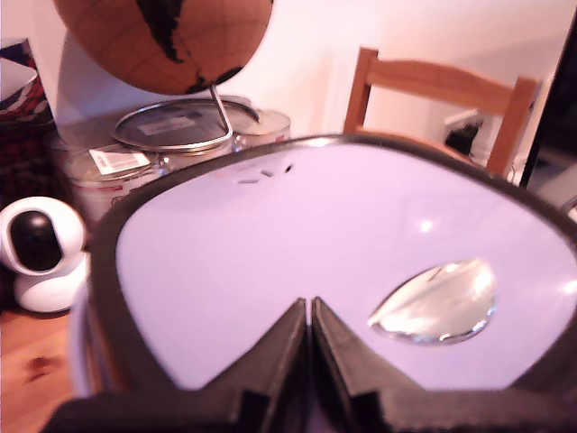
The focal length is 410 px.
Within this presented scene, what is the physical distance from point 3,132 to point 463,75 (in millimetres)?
657

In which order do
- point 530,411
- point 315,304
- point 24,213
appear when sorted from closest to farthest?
point 530,411, point 315,304, point 24,213

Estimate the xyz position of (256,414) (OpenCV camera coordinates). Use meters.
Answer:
(-0.006, 0.031, 0.065)

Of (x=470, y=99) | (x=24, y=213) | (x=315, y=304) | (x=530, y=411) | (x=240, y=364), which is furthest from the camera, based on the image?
(x=470, y=99)

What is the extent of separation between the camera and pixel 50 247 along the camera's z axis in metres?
0.42

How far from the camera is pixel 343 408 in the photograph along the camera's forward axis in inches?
3.11

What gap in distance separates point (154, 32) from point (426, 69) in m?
0.46

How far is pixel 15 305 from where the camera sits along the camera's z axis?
0.43 m

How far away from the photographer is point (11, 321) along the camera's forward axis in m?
0.41

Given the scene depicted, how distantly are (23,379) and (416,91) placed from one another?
68.9 cm

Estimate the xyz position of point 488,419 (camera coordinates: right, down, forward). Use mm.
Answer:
(25, 26, 52)

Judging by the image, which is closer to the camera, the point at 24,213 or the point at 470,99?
the point at 24,213

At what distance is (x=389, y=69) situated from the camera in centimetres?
76.1

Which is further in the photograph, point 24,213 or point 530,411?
point 24,213

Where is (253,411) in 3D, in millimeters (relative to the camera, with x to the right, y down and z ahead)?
(-6, 30, 63)

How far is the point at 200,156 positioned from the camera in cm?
52.7

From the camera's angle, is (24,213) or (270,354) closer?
(270,354)

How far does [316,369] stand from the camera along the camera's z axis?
4.50 inches

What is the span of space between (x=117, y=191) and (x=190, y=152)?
10.1 centimetres

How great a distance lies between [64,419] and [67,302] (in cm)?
43.7

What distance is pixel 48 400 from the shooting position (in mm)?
339

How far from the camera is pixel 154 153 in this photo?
20.20 inches

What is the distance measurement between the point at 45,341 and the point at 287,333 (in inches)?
15.09
